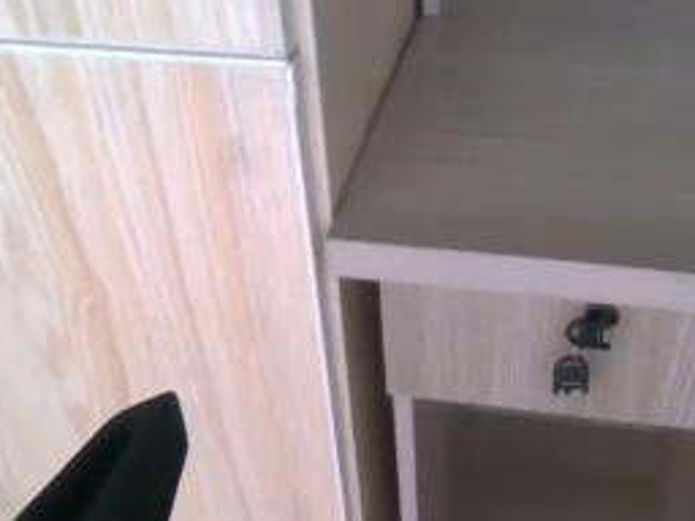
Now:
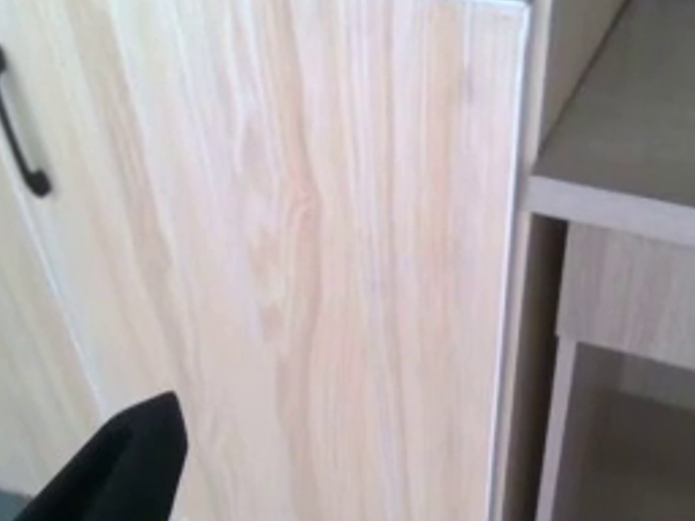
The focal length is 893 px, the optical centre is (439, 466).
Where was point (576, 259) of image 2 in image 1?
[394, 318]
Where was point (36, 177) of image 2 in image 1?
out of view
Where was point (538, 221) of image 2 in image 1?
[347, 284]
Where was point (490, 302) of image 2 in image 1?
[311, 373]
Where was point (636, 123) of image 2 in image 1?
[434, 166]
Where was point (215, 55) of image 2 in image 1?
out of view
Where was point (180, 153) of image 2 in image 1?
out of view
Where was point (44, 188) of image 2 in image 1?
out of view
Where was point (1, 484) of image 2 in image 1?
out of view
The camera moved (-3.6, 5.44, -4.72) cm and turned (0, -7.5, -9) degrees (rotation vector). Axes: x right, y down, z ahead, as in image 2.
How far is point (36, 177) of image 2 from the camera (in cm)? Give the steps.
Same point in image 1: out of view, so can't triangulate
Estimated depth ~ 76.4 cm
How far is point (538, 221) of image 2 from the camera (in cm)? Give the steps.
Same point in image 1: (347, 284)
Lens distortion: small
Corrected for the turn = (347, 284) rotated by (0, 7.5, 9) degrees = (493, 282)
Disparity in y = 282 - 221 = 61 px
Pixels from centre = 282 - 466 = -184 px
Depth = (focal length * move down - pixels from centre * move ahead) / disparity = (893 * 5.44 - (-184) * (-4.72)) / 61 = (4857.92 - 868.48) / 61 = 3989.44 / 61 = 65.4 cm
